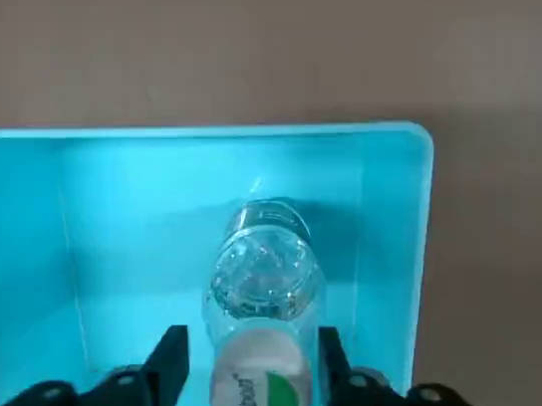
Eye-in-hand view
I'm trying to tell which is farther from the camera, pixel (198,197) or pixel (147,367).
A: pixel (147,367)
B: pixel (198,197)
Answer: B
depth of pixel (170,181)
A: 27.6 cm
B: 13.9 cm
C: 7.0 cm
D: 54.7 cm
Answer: A
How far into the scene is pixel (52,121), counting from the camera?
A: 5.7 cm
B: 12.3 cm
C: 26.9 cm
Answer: C
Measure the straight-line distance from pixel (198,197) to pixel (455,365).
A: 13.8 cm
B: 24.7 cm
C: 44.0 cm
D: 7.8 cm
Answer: B
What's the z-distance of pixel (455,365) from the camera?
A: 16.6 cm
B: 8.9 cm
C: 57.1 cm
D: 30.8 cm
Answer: D
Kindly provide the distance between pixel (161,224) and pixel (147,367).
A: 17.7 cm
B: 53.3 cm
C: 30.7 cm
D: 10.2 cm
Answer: A
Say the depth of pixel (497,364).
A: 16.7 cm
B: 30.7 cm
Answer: B
